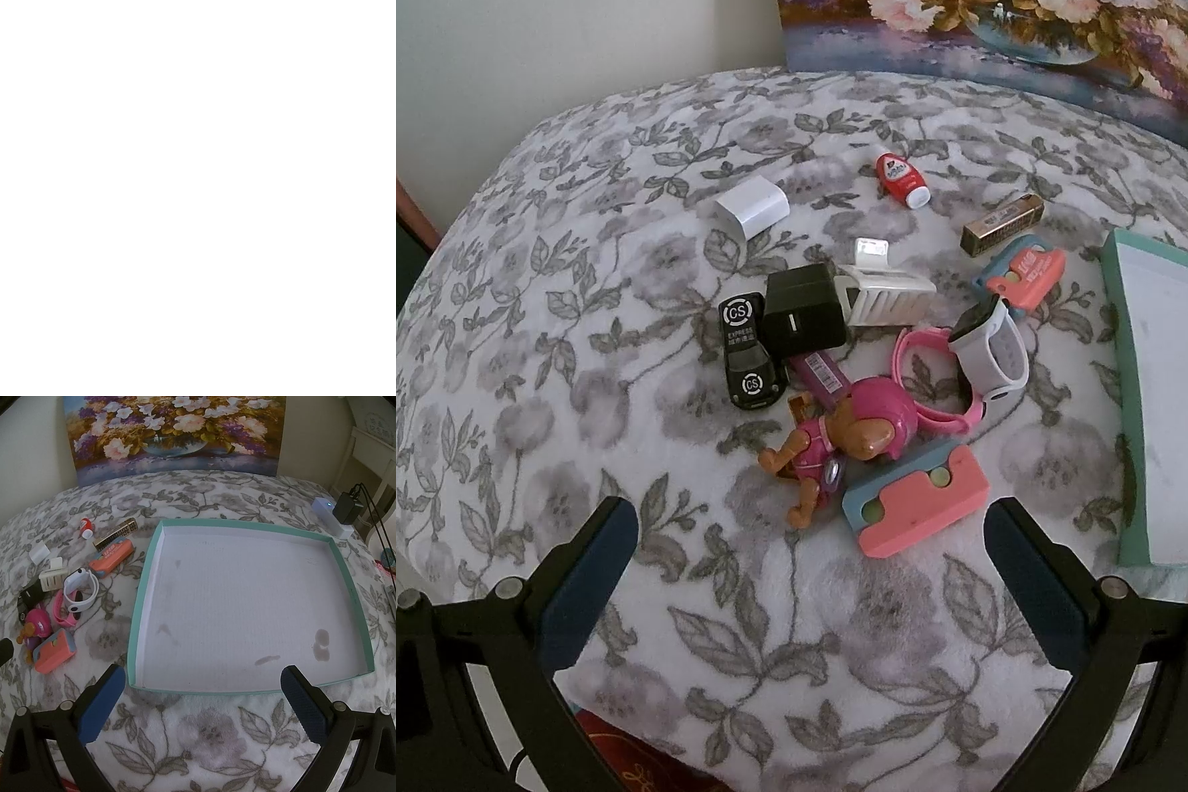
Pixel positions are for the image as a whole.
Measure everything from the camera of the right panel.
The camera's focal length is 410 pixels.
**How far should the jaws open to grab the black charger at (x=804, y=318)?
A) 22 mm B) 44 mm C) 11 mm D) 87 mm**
B)

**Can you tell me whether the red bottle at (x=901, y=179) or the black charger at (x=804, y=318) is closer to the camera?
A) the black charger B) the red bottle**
A)

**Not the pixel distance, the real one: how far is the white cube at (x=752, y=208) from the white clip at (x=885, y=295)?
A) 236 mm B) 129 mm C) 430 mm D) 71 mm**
B)

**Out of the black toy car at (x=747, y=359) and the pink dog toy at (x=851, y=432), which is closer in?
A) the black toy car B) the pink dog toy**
B)

